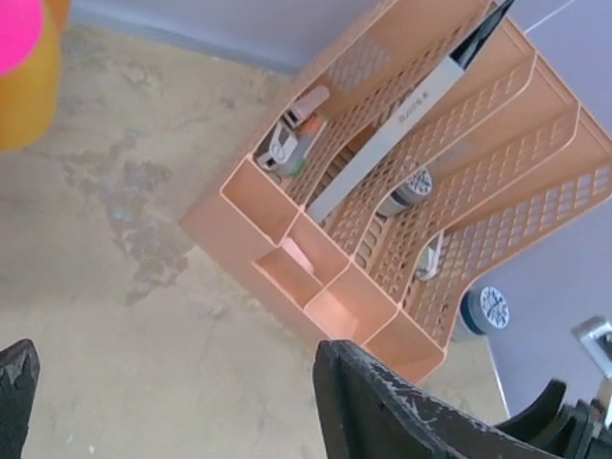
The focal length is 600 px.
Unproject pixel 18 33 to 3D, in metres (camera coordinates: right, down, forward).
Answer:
(-0.106, -0.072, 0.208)

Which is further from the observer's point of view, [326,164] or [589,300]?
[589,300]

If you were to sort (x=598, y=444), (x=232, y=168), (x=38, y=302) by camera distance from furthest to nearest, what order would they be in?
1. (x=232, y=168)
2. (x=38, y=302)
3. (x=598, y=444)

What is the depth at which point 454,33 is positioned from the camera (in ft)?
2.309

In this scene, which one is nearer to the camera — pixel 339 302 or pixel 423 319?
pixel 339 302

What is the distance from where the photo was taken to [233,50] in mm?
803

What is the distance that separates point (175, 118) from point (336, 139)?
0.204 metres

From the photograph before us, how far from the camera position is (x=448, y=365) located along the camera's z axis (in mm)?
851

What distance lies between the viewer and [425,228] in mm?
831

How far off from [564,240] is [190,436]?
61.4cm

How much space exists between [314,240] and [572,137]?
309 mm

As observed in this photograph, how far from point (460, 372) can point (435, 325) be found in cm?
13.9

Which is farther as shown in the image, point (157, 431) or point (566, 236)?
point (566, 236)

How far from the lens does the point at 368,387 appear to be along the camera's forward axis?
11.8 cm

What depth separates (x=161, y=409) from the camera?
554mm

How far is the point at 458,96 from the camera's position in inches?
29.92

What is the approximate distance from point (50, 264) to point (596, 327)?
44.9cm

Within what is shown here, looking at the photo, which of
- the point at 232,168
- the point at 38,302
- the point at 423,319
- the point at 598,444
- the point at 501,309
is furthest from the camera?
the point at 501,309

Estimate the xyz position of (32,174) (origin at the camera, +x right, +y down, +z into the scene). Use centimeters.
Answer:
(-26.8, -5.5, 55.5)

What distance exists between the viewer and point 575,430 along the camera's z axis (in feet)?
1.302

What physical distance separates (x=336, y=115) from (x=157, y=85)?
259 mm

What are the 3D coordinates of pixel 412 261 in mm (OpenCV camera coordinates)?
(137, 43, 818)

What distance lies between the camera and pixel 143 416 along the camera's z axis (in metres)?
0.539
